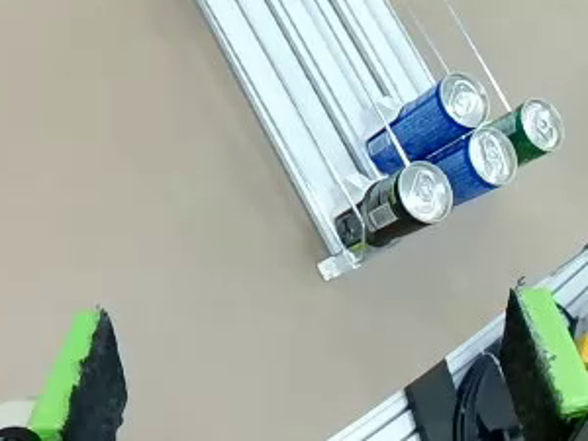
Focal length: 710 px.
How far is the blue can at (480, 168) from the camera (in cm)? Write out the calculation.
Actual size ≈ 4.8 cm
Edges: (464, 138), (491, 188)
Size in pixels = √((491 - 464)² + (188 - 138)²) = 57 px
Depth = focal length × actual size / size in pixels = 710 × 4.8 / 57 = 59.8 cm
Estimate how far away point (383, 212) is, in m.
0.572
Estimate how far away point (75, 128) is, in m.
0.603
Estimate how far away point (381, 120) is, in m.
0.712
